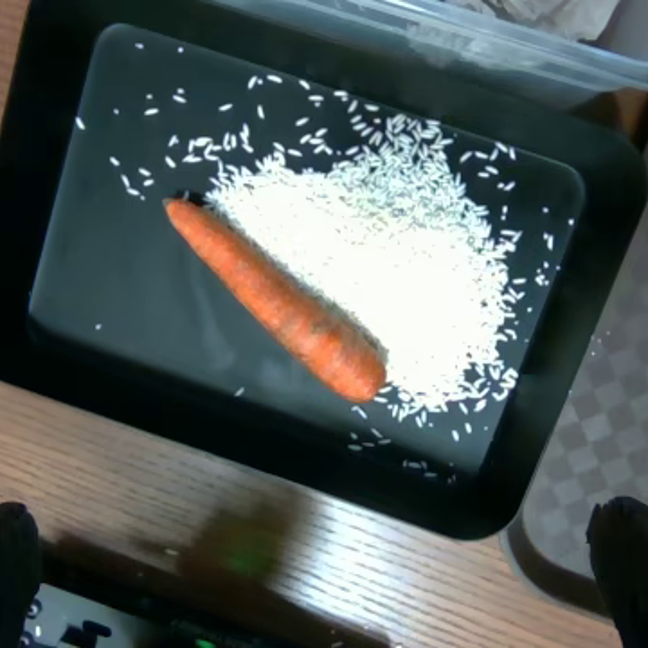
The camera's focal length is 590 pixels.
[request] hey, quick one: which side does the black tray at (132, 369) need to scoot toward to be centred horizontally in the picture?
(A) left (B) right
[reply] B
[request] For grasp planning: is the width of the carrot more than 0.06 m?
(A) No (B) Yes
[reply] A
[request] Which way must the carrot move to reach the black tray at (132, 369), left or right?
(A) left (B) right
[reply] A
